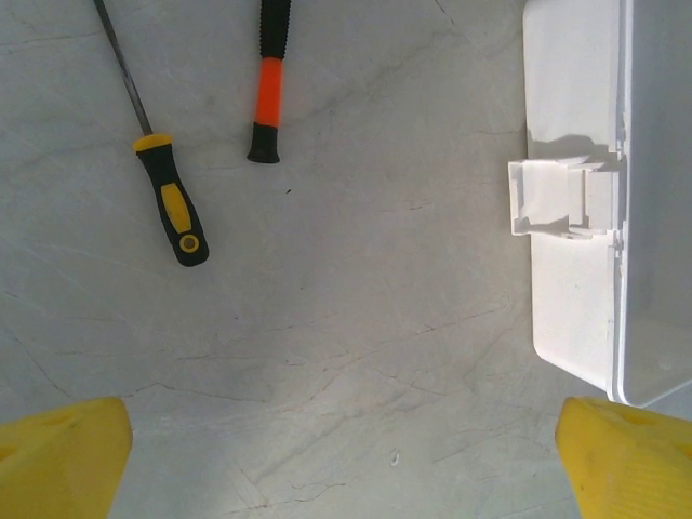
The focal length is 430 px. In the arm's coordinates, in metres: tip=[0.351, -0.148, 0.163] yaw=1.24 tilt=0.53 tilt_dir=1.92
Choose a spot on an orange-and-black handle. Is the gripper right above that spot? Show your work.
Orange-and-black handle: pixel (275, 15)
Going straight down, the gripper lands at: (229, 296)
Error right in the picture ~ 0.023 m
Error up in the picture ~ 0.136 m
Picture right, in the arm's axes = (cos(yaw), sin(yaw)) = (cos(1.24), sin(1.24)) = (0.325, 0.946)
Picture up, in the arm's axes = (-sin(yaw), cos(yaw)) = (-0.946, 0.325)
Move = error right * picture right + error up * picture up = 0.023 * (0.325, 0.946) + 0.136 * (-0.946, 0.325) = (-0.121, 0.066) m
Goal = tip + move = (0.351, -0.148) + (-0.121, 0.066) = (0.230, -0.082) m
Length of the move = sqrt((-0.121)**2 + 0.066**2) = 0.138 m
Lined up (within 0.02 m)? 0.138 >= 0.02, so no
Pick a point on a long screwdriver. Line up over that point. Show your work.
Long screwdriver: pixel (176, 211)
Going straight down, the gripper lands at: (229, 296)
Error right in the picture ~ -0.025 m
Error up in the picture ~ 0.044 m
Picture right, in the arm's axes = (cos(yaw), sin(yaw)) = (cos(1.24), sin(1.24)) = (0.325, 0.946)
Picture up, in the arm's axes = (-sin(yaw), cos(yaw)) = (-0.946, 0.325)
Move = error right * picture right + error up * picture up = -0.025 * (0.325, 0.946) + 0.044 * (-0.946, 0.325) = (-0.050, -0.009) m
Goal = tip + move = (0.351, -0.148) + (-0.050, -0.009) = (0.301, -0.157) m
Length of the move = sqrt((-0.050)**2 + (-0.009)**2) = 0.051 m
Lined up to begin with (within 0.02 m)? 0.051 >= 0.02, so no
